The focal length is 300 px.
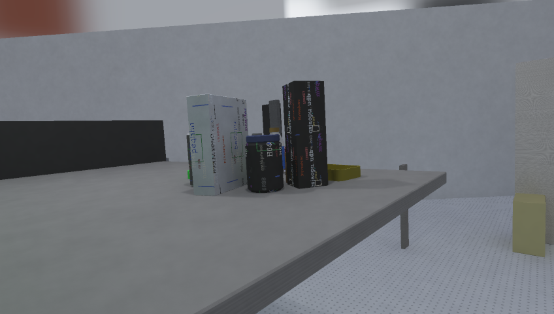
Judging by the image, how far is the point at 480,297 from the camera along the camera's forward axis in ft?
5.773

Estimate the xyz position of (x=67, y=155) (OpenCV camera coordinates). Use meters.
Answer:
(-0.923, -0.007, 1.344)

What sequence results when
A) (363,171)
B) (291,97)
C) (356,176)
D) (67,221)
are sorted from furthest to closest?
1. (363,171)
2. (356,176)
3. (291,97)
4. (67,221)

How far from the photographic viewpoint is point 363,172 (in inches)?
33.39

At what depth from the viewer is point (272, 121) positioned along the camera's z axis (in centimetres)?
253.8

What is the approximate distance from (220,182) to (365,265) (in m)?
1.929

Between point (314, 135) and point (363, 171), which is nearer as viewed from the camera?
point (314, 135)

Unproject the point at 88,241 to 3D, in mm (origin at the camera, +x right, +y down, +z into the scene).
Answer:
(-238, 106, 385)

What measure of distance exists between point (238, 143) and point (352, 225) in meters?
0.394

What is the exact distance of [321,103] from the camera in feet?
2.167

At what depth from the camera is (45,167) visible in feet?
4.213

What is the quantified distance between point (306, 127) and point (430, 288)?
1.756m

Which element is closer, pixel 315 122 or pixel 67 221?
pixel 67 221

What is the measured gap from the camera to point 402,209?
1.739 ft

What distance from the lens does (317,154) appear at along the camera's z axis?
2.181 ft

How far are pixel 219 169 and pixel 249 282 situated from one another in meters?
0.410

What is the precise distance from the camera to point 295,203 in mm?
528

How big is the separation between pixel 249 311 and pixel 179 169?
103.3 centimetres

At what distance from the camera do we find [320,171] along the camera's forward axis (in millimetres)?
669

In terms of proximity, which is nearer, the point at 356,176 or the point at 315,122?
the point at 315,122

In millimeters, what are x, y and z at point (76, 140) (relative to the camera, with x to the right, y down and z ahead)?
(-902, -72, 1368)

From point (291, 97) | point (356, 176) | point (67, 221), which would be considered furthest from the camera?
point (356, 176)

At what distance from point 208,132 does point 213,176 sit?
0.296 ft
